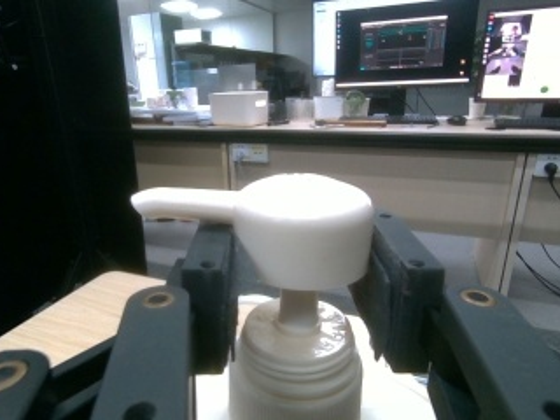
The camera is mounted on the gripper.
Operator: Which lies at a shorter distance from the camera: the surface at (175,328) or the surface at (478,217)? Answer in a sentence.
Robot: Of the two, the surface at (175,328) and the surface at (478,217), the one nearest the camera is the surface at (175,328).
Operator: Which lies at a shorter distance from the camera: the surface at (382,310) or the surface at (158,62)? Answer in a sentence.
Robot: Of the two, the surface at (382,310) and the surface at (158,62), the one nearest the camera is the surface at (382,310).
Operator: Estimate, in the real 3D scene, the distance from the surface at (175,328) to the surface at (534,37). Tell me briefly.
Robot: Straight-line distance, the surface at (175,328) to the surface at (534,37): 1.88m.
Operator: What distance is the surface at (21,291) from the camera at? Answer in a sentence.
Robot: From where the picture was taken, the surface at (21,291) is about 1.39m away.
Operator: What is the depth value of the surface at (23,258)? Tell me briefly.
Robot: Measured from the camera, the surface at (23,258) is 1.38m away.
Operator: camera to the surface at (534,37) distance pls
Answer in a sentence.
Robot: The z-distance from the camera to the surface at (534,37) is 1.50m.
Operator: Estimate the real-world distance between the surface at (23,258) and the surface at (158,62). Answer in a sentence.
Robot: The distance from the surface at (23,258) to the surface at (158,62) is 3.98m.
